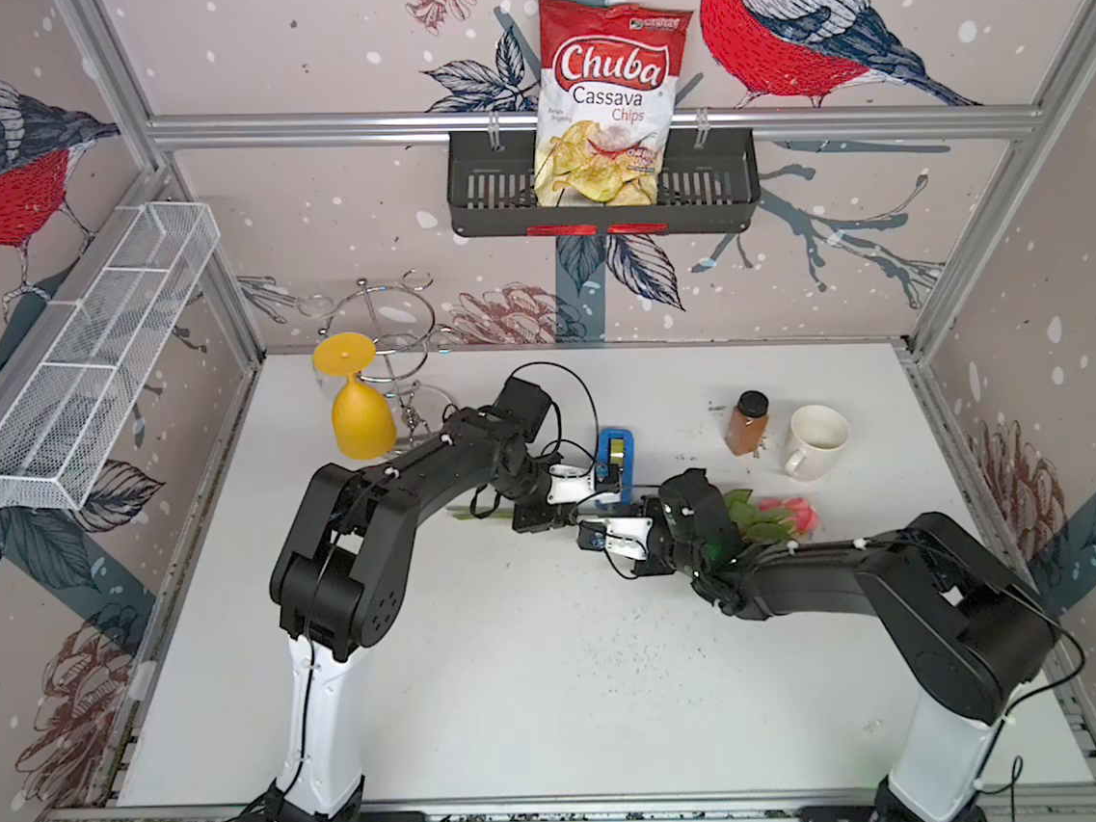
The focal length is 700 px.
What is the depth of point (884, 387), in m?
1.191
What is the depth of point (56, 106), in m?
0.807
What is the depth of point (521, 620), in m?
0.915
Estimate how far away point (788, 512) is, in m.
0.946
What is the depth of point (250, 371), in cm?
126.9
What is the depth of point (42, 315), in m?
0.765
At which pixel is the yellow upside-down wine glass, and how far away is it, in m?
(364, 418), 0.932 m
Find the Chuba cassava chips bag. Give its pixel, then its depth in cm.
(605, 74), 84.4 cm
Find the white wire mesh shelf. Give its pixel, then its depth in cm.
(48, 441), 71.7 cm
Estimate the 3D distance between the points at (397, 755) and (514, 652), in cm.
17.8
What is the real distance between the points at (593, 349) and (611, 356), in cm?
3.6
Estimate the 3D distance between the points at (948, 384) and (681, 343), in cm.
46.6
